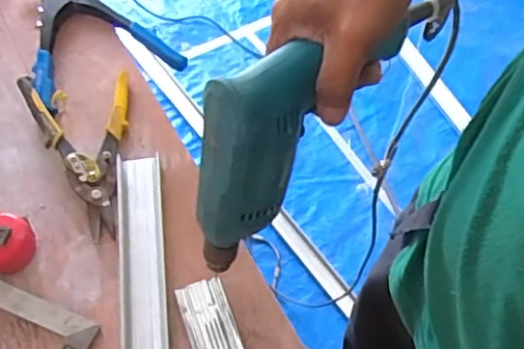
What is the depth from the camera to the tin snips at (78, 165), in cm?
71.0
